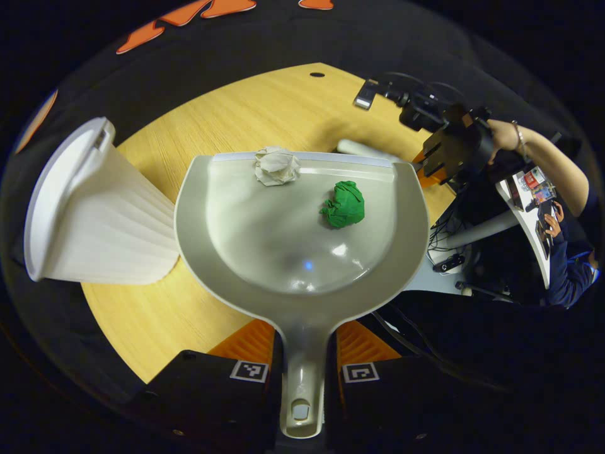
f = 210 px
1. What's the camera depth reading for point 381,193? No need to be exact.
0.17 meters
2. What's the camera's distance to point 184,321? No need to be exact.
0.22 meters
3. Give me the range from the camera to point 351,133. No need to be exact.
0.35 meters
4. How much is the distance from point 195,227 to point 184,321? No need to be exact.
0.19 meters
